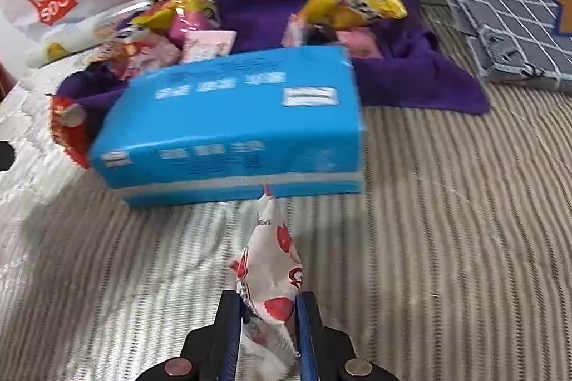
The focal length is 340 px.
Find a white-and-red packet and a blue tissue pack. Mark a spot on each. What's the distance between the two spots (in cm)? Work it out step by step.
White-and-red packet: at (268, 269), depth ≈ 12.7 cm
Blue tissue pack: at (222, 128), depth ≈ 16.7 cm
Offset across the image ≈ 6.8 cm
Depth offset = 16.7 - 12.7 = 4.0 cm
Distance = √(offset across the image² + depth offset²) = √(6.8² + 4.0²) = 7.9 cm
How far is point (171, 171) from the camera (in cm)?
18.7
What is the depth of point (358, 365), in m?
0.077
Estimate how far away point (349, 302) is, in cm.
16.4
